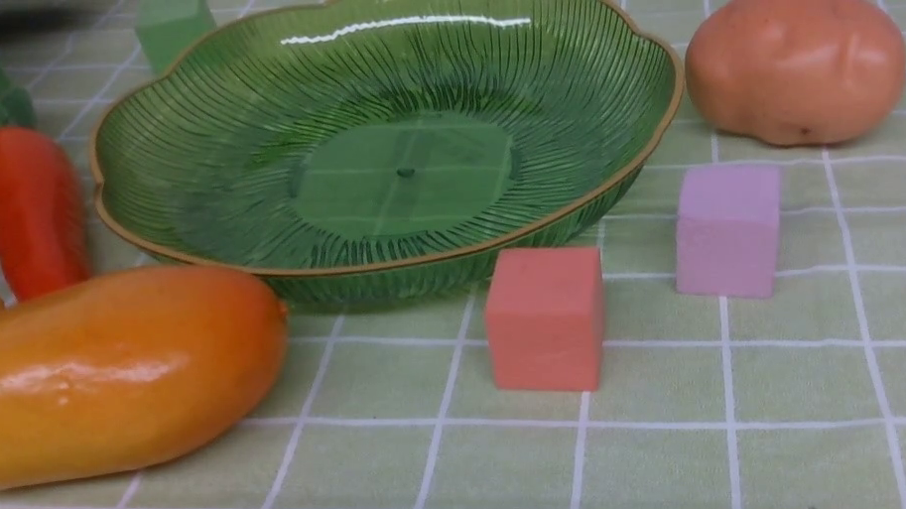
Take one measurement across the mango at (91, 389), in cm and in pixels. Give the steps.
Actual size ≈ 5.8 cm
Endpoints: (74, 286), (106, 474)
Size in the image = √((106 - 74)² + (474 - 286)²) = 191 px
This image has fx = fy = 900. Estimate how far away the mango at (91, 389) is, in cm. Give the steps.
Distance from the camera = focal length · actual size / size in the image = 900 · 5.8 / 191 = 27.3 cm
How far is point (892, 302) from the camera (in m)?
0.322
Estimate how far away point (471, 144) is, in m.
0.428
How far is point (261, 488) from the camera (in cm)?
28.7
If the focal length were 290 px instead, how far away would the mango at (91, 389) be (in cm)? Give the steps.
Distance from the camera = focal length · actual size / size in the image = 290 · 5.8 / 191 = 8.8 cm
